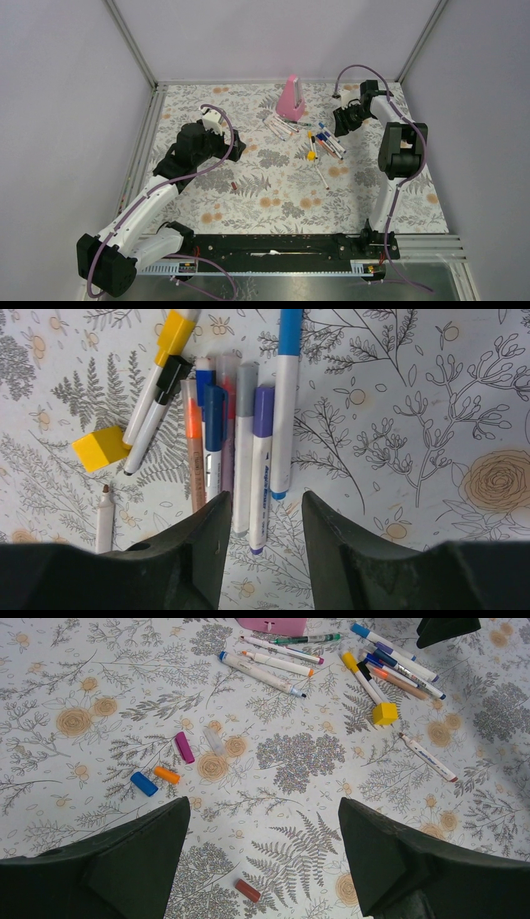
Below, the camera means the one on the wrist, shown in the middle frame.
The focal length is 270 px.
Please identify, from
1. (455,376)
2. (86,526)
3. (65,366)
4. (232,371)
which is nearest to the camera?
(455,376)

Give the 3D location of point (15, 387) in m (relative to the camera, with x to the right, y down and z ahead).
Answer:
(-0.213, -0.063, 0.226)

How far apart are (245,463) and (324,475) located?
54 mm

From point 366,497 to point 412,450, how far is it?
0.135 feet

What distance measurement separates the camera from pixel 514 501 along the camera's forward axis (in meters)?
0.158

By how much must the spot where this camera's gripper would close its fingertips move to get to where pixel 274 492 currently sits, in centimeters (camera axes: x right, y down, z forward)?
(0.6, 0.2, 3.6)

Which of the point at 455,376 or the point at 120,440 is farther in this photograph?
the point at 120,440

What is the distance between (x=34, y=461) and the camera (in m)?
0.250

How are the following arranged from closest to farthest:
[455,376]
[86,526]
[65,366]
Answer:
[455,376] → [65,366] → [86,526]

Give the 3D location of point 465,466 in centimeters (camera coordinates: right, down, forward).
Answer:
(11.7, 0.2, 15.8)

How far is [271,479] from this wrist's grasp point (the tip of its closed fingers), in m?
0.039

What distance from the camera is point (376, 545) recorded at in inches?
2.93

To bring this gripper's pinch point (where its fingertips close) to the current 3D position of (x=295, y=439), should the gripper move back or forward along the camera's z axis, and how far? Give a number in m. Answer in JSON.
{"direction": "forward", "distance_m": 0.031}

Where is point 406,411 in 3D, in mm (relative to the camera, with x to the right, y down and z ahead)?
(81, -30, 157)

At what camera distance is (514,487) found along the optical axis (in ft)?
0.509

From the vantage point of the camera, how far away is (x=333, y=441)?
0.569 feet

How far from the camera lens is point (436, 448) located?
159 mm

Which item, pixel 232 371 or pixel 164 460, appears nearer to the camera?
pixel 232 371

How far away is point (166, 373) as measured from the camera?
0.574ft

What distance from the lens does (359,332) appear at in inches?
5.90

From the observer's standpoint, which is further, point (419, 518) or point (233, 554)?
point (233, 554)

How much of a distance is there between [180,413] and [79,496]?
0.465 feet

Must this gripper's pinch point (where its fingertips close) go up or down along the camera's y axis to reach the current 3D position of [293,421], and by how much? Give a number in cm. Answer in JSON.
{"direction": "up", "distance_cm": 4.4}

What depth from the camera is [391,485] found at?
0.567ft

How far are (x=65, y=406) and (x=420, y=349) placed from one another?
260 mm

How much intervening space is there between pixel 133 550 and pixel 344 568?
5.4cm

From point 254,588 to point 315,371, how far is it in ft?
0.592
